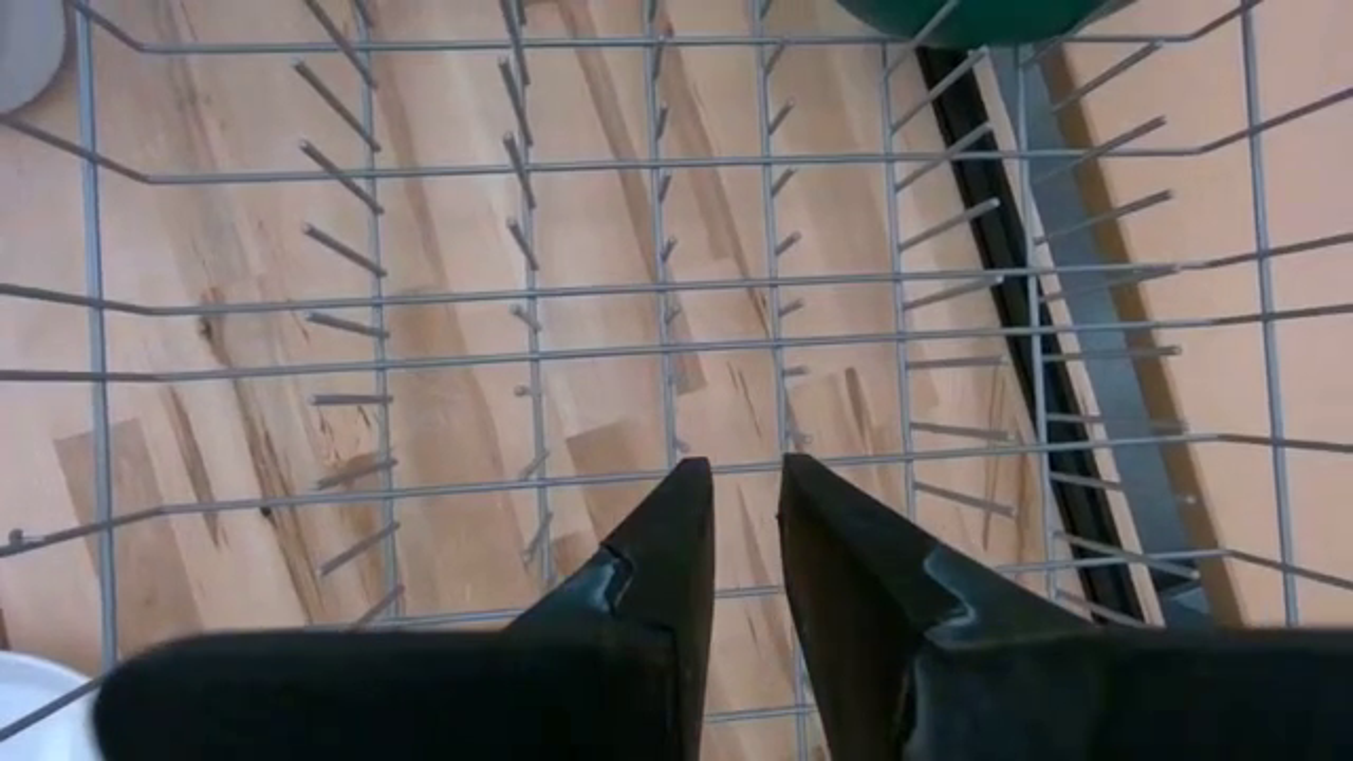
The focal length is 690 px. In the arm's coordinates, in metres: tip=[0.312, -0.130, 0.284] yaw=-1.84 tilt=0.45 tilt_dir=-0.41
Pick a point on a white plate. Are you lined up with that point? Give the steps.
White plate: pixel (34, 679)
Where the gripper would land: (660, 457)
Gap right in the picture ≈ -0.327 m
Gap up in the picture ≈ -0.114 m
Picture right, in the arm's axes = (cos(yaw), sin(yaw)) = (cos(-1.84), sin(-1.84)) = (-0.266, -0.964)
Picture up, in the arm's axes = (-sin(yaw), cos(yaw)) = (0.964, -0.266)
Move = gap right × picture right + gap up × picture up = -0.327 × (-0.266, -0.964) + (-0.114) × (0.964, -0.266) = (-0.023, 0.346) m
New position = tip + move = (0.312, -0.130) + (-0.023, 0.346) = (0.289, 0.216) m
Length of the move = √((-0.023)² + 0.346²) = 0.347 m
Lined up (within 0.02 m)? 0.347 ≥ 0.02, so no
